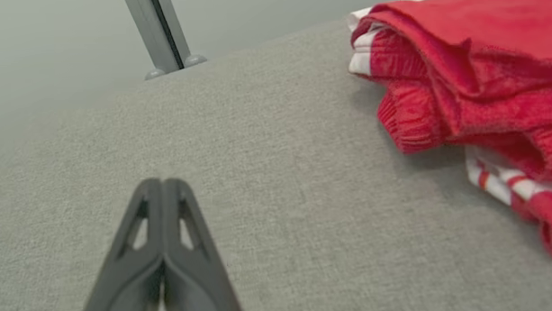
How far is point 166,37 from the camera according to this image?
2.241 feet

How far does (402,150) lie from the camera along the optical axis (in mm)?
228

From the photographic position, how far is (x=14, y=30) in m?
0.618

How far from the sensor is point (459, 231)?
20.7 cm

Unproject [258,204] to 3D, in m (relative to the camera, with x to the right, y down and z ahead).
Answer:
(-0.010, 0.025, 0.239)

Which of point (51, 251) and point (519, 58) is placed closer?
point (519, 58)

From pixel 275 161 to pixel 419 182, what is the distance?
7.5cm

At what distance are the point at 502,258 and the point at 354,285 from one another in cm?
5.7

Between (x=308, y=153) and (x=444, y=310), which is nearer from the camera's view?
(x=444, y=310)

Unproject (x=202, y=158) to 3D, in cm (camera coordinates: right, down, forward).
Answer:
(-4.7, 0.1, 28.2)

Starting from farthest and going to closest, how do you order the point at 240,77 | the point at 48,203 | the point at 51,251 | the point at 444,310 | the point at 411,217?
the point at 240,77, the point at 48,203, the point at 51,251, the point at 411,217, the point at 444,310

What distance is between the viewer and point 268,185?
0.250 meters

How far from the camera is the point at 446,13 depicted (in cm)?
22.7

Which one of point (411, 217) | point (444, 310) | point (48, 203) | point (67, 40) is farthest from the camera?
point (67, 40)

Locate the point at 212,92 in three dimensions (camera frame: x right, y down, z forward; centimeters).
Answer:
(-5.2, -5.2, 35.5)

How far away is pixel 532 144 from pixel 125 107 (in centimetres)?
29.3

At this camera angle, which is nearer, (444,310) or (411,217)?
(444,310)

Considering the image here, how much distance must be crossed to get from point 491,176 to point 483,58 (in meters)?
0.052

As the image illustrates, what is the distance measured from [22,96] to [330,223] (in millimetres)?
665

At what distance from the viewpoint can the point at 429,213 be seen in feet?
0.710

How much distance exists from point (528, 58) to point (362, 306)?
0.111 meters

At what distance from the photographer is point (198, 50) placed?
69.9 cm

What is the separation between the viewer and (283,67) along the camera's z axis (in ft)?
1.186
